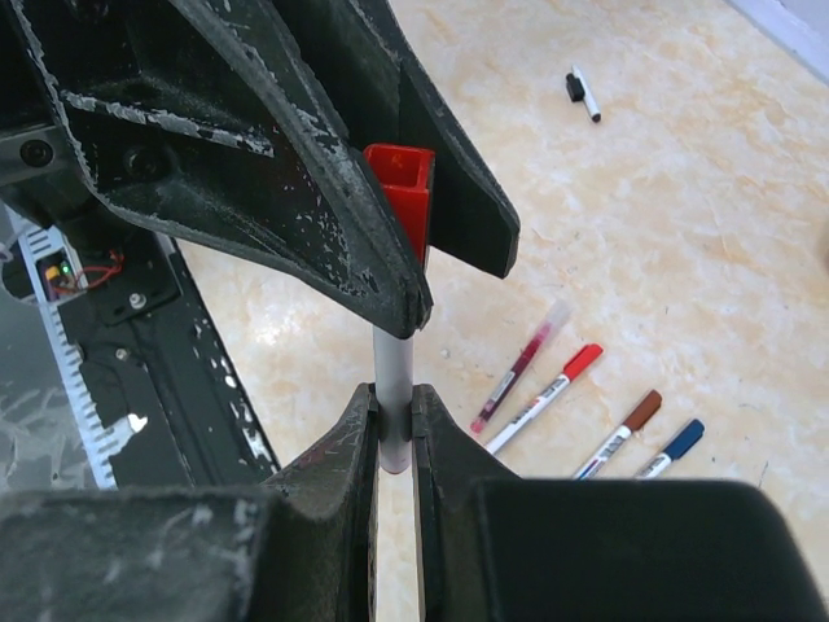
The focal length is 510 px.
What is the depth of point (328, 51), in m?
0.089
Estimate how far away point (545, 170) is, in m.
0.518
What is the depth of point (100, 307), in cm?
45.3
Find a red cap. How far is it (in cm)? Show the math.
Position in the image: (588, 353)
Edges: (565, 375), (599, 344)
Size in pixels = √((599 - 565)² + (375 - 344)²) = 46 px
True size ≈ 4.1 cm
Depth = focal length × true size / size in pixels = 510 × 4.1 / 46 = 45.5 cm
